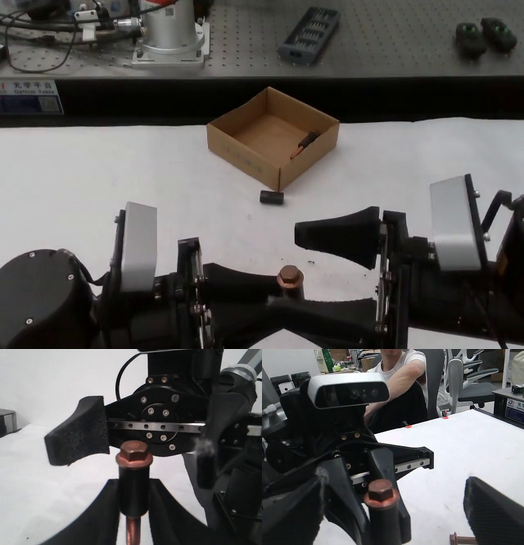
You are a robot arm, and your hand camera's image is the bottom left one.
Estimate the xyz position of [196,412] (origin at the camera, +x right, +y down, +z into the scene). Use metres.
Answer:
(0.048, -0.019, 0.150)

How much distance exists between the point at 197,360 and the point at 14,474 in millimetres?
427

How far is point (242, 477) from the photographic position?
0.371 meters

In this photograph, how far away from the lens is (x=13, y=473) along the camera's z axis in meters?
0.439

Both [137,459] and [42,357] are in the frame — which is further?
[42,357]

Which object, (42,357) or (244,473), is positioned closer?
(244,473)

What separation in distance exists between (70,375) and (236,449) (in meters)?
0.648

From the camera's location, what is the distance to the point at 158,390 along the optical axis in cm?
15.3

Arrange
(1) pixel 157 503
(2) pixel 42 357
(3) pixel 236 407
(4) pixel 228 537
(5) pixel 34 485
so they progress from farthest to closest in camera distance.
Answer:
(2) pixel 42 357
(5) pixel 34 485
(4) pixel 228 537
(3) pixel 236 407
(1) pixel 157 503

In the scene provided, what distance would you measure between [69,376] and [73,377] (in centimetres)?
1.4

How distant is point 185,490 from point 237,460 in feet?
1.102

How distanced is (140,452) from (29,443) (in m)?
0.582

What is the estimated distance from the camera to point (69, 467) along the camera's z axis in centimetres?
49.5

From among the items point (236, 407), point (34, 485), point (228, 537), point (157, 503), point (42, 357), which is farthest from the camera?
point (42, 357)

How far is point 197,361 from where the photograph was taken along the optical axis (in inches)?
6.60

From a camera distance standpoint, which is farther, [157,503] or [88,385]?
[88,385]

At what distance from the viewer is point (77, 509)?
1.158 feet

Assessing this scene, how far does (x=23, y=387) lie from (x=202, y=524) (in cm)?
79.1

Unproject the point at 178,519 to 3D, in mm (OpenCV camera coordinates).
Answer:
(17, 30, 74)

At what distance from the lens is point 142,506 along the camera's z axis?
110mm

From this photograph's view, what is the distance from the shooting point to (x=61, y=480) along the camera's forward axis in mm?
435

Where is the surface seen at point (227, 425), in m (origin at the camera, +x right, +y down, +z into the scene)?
(0.064, -0.009, 0.135)

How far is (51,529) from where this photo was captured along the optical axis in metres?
0.305
